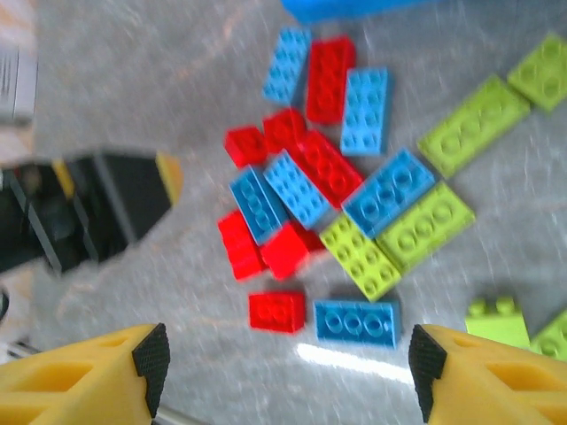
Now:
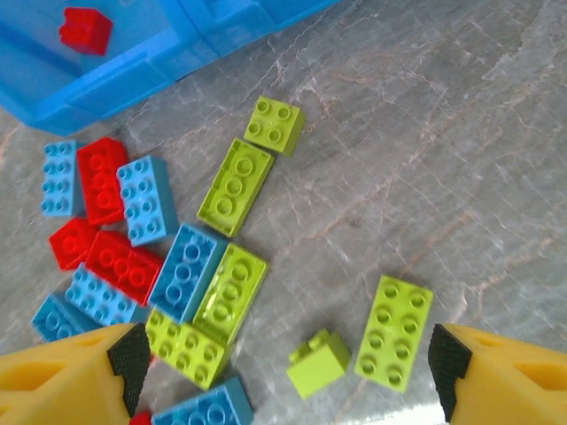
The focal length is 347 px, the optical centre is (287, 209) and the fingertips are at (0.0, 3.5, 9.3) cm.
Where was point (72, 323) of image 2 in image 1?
[265, 198]
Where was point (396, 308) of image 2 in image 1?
out of view
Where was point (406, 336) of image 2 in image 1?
out of view
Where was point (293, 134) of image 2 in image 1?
out of view
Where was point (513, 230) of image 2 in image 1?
out of view
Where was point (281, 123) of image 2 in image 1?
[565, 77]
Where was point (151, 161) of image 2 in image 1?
[387, 75]
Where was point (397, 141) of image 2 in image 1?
out of view
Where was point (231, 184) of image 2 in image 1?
[466, 124]
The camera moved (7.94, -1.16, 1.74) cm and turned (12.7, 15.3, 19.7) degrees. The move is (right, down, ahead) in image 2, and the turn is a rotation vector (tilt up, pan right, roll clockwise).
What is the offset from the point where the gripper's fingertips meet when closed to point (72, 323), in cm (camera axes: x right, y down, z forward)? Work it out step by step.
Match in image 1: (265, 198)
Lens distortion: small
Without the rotation = (265, 198) rotated by (-12.7, -15.3, -19.7) degrees = (179, 302)
Parallax in x = 179 - 72 = 107 px
Pixels from centre = 179 - 287 = -108 px
Depth = (focal length · move right - pixels from centre · move ahead) / parallax = (347 · 7.94 - (-108) · 1.74) / 107 = (2755.18 - (-187.92)) / 107 = 2943.1 / 107 = 27.5 cm
Right of the camera ≈ -17.2 cm
Down from the camera ≈ 9.2 cm
From the fingertips = (right, down, depth) - fingertips = (-17.2, 9.2, 27.5) - (0.0, 3.5, 9.3) = (-17.2, 5.7, 18.2) cm
Between the fingers? no
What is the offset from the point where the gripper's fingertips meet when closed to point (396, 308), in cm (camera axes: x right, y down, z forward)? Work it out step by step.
Match in image 1: out of view, so can't triangulate
Depth by eye ≈ 21.1 cm
Right of the camera = (x - centre x) · depth / focal length = (396 - 287) · 21.1 / 347 = 6.6 cm
Down from the camera = (y - centre y) · depth / focal length = (308 - 209) · 21.1 / 347 = 6.0 cm
From the fingertips = (right, down, depth) - fingertips = (6.6, 6.0, 21.1) - (0.0, 3.5, 9.3) = (6.6, 2.5, 11.8) cm
Between the fingers? no
